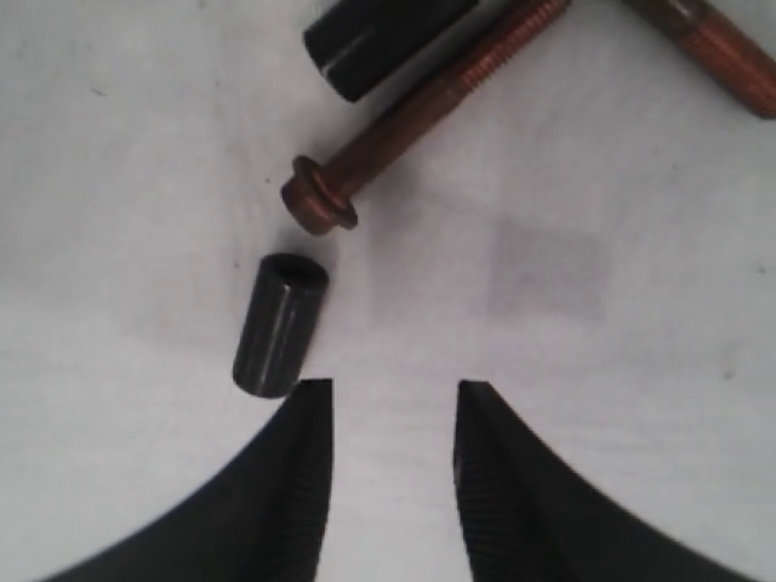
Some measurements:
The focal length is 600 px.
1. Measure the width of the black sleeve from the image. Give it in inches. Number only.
0.7
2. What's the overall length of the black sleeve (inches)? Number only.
1.6
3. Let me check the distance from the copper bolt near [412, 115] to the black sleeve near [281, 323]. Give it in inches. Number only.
2.4
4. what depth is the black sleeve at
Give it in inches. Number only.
5.9
